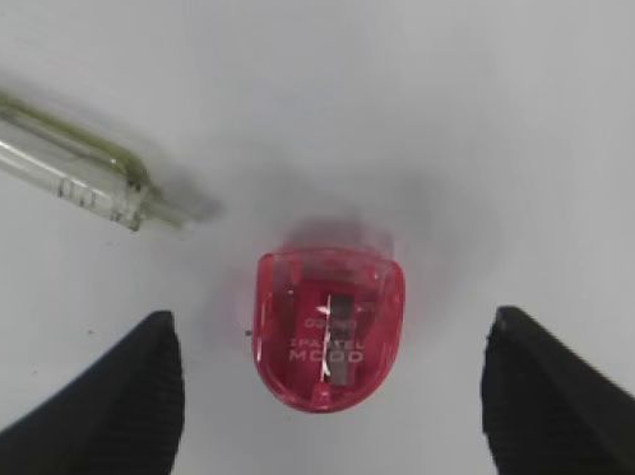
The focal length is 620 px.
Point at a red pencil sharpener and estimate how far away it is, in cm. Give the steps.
Pixel: (327, 331)
Edges: (320, 411), (334, 249)
Apparent span = √((334 - 320)² + (411 - 249)²) = 163 px
Physical span ≈ 4.1 cm
Depth = focal length × physical span / apparent span = 620 × 4.1 / 163 = 15.6 cm
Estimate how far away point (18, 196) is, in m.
0.153
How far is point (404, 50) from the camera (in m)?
0.150
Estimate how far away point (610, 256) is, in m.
0.171
